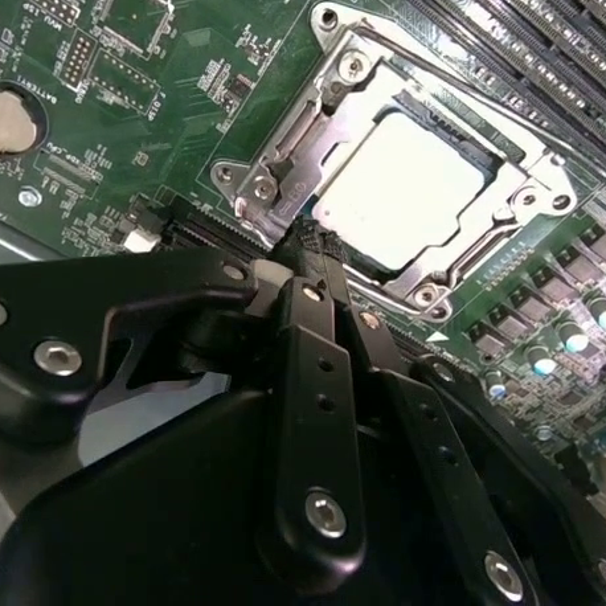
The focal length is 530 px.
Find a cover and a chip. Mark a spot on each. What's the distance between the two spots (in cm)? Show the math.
Cover: at (308, 150), depth ≈ 15.8 cm
Chip: at (400, 189), depth ≈ 16.2 cm
Gap in the image plane ≈ 3.1 cm
Depth gap = 16.2 − 15.8 = 0.4 cm
Straight-line distance = √(gap in the image plane² + depth gap²) = √(3.1² + 0.4²) = 3.1 cm
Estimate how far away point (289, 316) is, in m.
0.11
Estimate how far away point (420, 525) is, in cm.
7.3
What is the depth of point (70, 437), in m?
0.07
